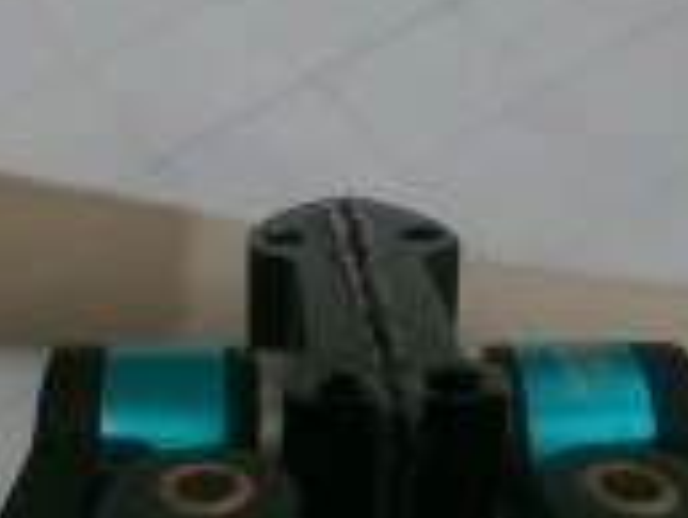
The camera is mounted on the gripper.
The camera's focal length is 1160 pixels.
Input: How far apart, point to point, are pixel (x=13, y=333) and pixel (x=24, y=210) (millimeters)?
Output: about 14 millimeters
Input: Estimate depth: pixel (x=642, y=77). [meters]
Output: about 0.157 meters
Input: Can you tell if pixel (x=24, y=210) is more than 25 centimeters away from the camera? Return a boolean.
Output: false
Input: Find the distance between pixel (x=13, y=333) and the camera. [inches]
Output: about 5.0 inches
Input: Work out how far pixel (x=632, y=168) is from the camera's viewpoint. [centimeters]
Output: about 14.9 centimeters
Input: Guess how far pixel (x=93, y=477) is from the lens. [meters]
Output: about 0.071 meters
